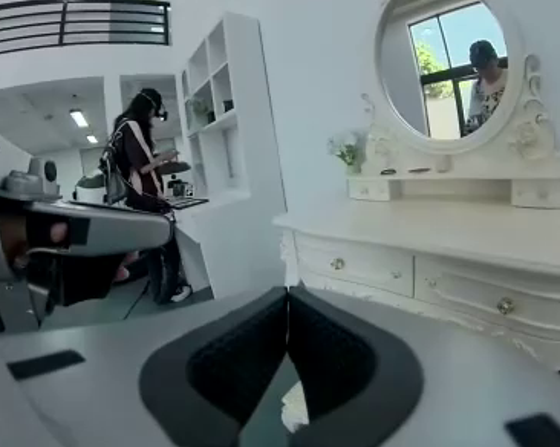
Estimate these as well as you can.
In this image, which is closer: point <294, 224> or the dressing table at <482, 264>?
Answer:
dressing table at <482, 264>
